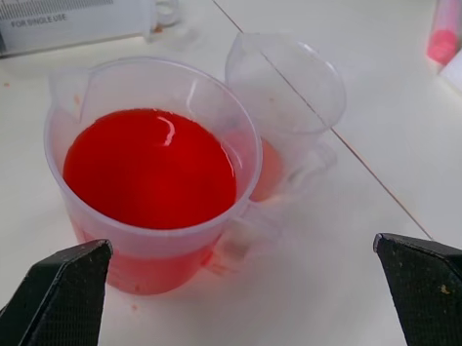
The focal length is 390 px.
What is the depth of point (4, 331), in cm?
6.1
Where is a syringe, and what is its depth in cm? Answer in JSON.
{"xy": [27, 24], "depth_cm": 26.7}
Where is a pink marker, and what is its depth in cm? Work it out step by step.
Position in the image: (448, 16)
Edge pixels: (432, 26), (459, 32)
Size in pixels = √((459 − 432)² + (32 − 26)²) = 28 px
Actual size ≈ 3.0 cm
Depth = focal length × actual size ÷ size in pixels = 390 × 3.0 ÷ 28 = 41.8 cm
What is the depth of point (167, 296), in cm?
23.5
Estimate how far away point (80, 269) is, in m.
0.080
